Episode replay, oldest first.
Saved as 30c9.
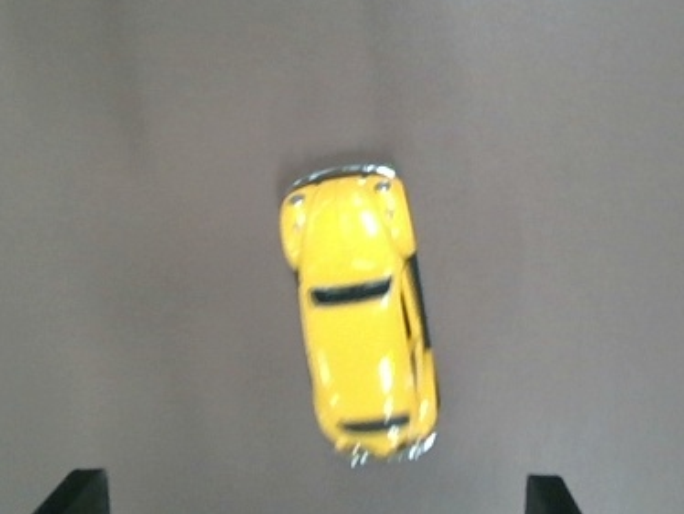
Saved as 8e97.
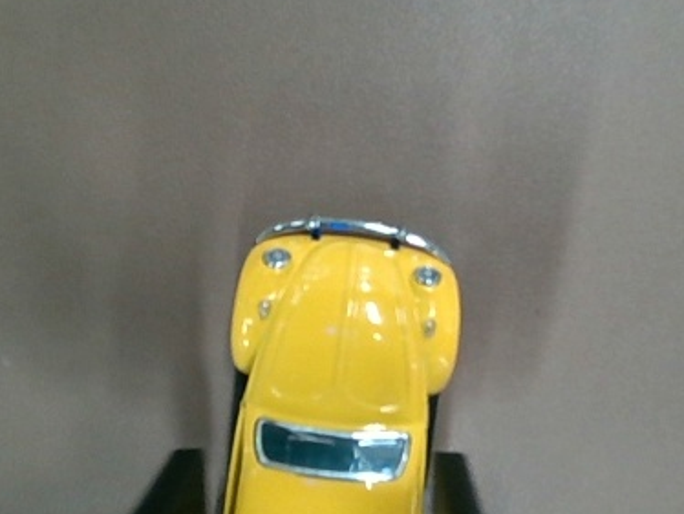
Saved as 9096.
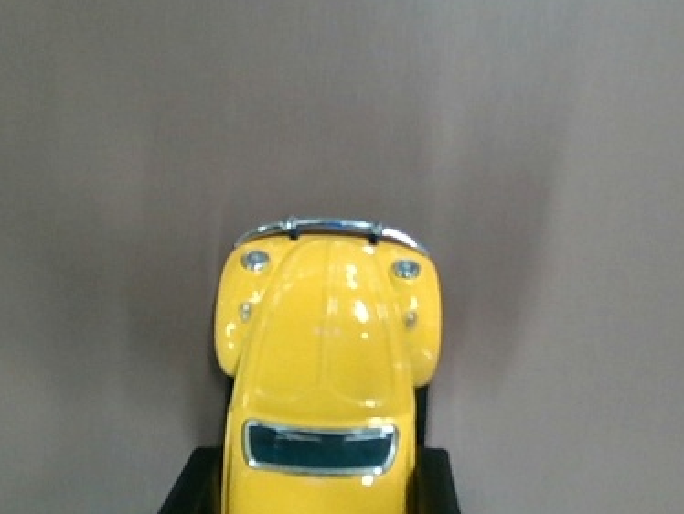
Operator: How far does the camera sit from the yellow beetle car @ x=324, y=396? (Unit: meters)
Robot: 0.138
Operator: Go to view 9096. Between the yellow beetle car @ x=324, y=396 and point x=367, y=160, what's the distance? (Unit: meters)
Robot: 0.051
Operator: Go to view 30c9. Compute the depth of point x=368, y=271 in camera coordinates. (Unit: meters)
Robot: 0.239
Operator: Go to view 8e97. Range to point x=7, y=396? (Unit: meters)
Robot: 0.163
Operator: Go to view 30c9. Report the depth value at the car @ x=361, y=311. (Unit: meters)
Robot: 0.241
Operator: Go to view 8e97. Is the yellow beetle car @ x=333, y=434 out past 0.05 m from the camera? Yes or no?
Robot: yes
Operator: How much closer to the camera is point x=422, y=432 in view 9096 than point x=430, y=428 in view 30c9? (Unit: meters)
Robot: 0.101
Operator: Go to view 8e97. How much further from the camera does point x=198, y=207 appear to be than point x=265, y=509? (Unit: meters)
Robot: 0.026
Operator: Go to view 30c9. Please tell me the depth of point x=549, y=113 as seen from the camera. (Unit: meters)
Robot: 0.252
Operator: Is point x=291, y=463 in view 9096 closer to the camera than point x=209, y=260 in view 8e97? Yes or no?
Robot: yes
